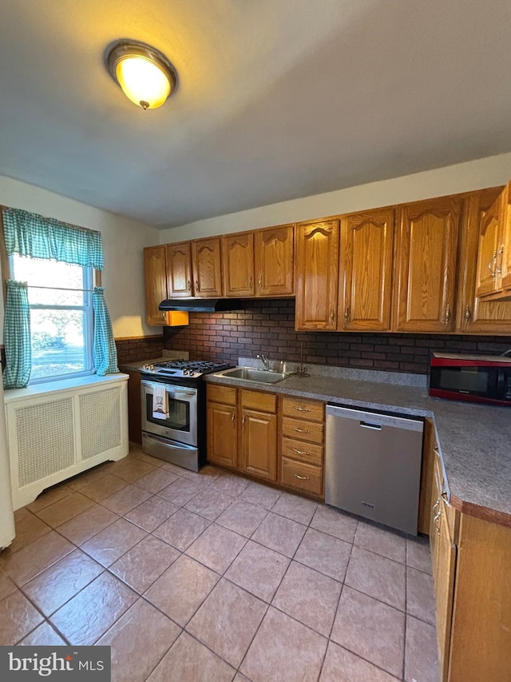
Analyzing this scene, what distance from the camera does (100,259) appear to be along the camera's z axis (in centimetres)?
294

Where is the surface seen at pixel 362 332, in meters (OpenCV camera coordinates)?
(0.86, -0.07, 2.23)

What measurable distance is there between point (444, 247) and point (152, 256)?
2.94 m

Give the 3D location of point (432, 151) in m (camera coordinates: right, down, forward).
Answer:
(1.19, -1.28, 1.88)

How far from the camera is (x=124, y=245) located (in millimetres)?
3254

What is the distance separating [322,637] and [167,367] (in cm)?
241

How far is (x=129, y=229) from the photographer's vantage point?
3.29m

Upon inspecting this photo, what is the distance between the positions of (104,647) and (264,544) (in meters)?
0.94

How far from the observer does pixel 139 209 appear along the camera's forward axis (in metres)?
2.95

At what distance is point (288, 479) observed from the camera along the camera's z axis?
2.30 metres

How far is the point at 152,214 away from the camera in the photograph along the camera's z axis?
311 cm

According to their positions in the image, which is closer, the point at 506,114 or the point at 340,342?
the point at 506,114

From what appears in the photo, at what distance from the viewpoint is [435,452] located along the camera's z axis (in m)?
1.64

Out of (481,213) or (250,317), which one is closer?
(481,213)

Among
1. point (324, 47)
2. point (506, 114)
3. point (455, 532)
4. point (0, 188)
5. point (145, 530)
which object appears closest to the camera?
point (455, 532)

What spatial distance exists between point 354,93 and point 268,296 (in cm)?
148

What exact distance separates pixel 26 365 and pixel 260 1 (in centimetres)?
280

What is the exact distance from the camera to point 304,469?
2.22 m

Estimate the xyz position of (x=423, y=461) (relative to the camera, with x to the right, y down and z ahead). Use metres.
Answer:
(1.07, 0.77, 1.77)

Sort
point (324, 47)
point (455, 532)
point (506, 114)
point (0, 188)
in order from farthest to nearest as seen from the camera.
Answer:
1. point (0, 188)
2. point (506, 114)
3. point (324, 47)
4. point (455, 532)

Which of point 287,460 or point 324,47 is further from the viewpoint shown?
point 287,460

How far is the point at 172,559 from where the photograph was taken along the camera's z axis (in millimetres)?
1690

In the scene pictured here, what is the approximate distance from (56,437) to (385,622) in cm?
259
